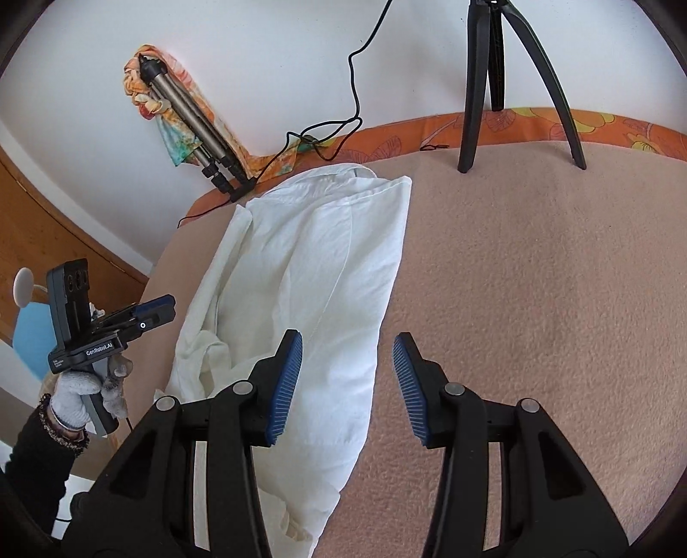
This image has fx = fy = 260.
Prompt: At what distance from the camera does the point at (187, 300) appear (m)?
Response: roughly 0.326m

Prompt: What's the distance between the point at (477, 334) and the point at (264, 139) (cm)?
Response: roughly 42.0cm

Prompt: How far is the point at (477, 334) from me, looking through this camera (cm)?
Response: roughly 14.1cm

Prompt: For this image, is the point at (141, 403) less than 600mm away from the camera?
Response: yes

